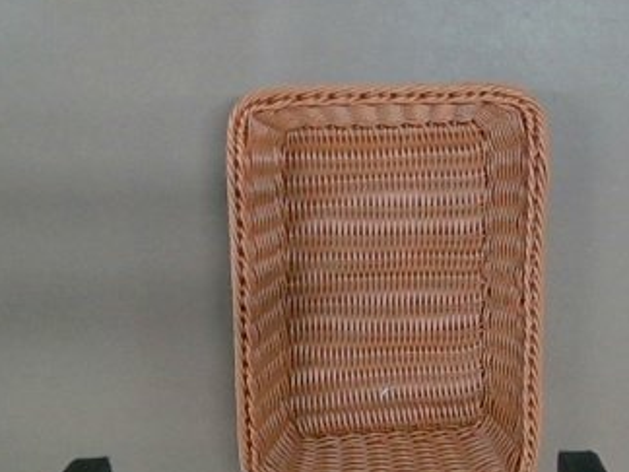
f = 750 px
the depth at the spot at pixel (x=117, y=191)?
Roughly 0.65 m.
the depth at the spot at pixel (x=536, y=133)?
Roughly 0.55 m.
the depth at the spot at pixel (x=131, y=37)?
Roughly 0.62 m.
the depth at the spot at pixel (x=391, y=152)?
Roughly 0.62 m.
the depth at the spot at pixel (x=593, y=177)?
Roughly 0.62 m.
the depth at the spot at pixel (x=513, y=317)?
Roughly 0.61 m.
